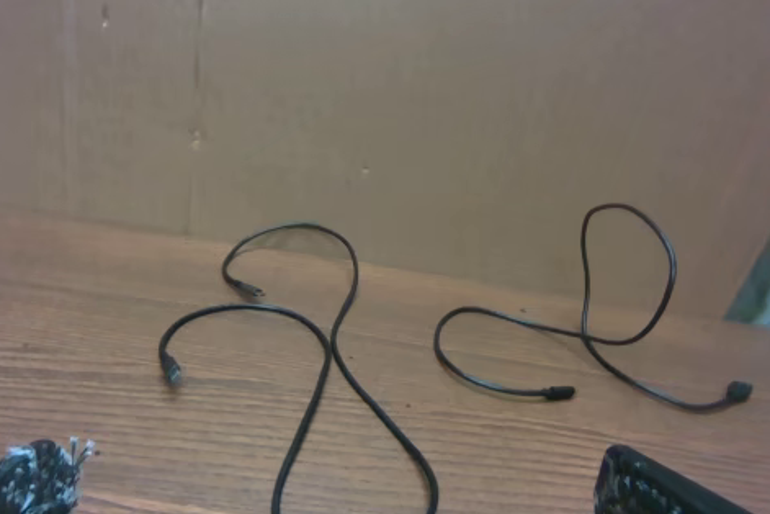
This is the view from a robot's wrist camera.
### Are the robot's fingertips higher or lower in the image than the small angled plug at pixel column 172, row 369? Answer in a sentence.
The robot's fingertips are lower in the image.

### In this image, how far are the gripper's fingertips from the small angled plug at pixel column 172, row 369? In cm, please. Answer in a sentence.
Distance from the claw tips to the small angled plug at pixel column 172, row 369 is estimated at 30.8 cm.

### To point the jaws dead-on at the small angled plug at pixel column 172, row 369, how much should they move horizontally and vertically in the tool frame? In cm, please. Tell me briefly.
Move the gripper 12.1 cm left and 14.6 cm down.

